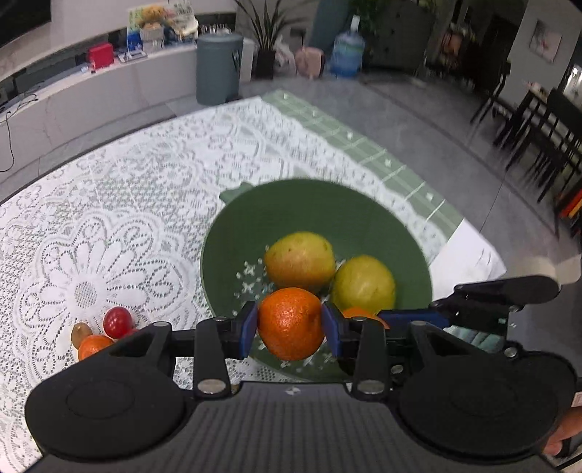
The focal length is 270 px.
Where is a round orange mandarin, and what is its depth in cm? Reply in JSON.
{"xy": [291, 322], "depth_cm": 13.9}
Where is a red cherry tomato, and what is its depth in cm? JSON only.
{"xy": [117, 321], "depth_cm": 20.3}
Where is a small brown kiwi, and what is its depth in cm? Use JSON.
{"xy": [81, 334], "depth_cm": 18.7}
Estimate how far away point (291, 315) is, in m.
0.141
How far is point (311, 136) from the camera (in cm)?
47.7
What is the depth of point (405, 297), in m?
0.239
